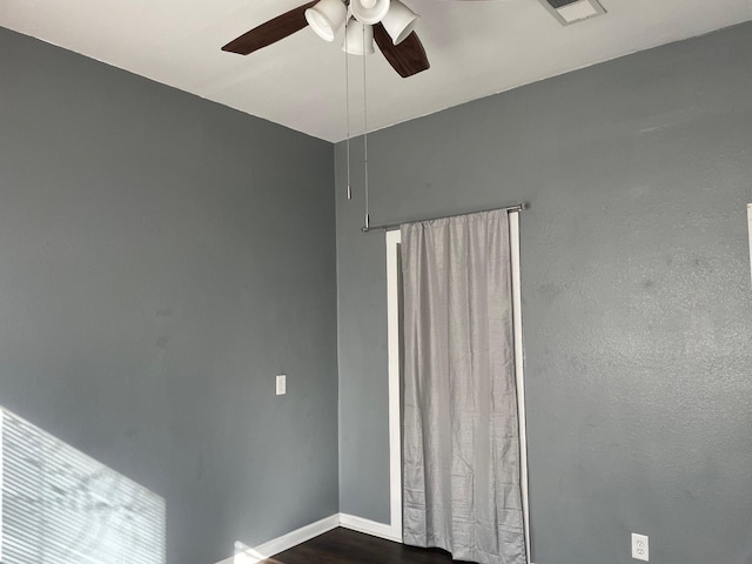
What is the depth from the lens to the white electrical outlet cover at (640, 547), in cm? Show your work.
Opposite edges: (639, 533), (640, 560)
Real size across the line of sight ~ 12.5 cm
Size in the image = sqrt((640 - 639)**2 + (560 - 533)**2) = 27 px
Focal length ~ 550 px
Depth = focal length * real size / size in the image = 550 * 12.5 / 27 = 254.6 cm
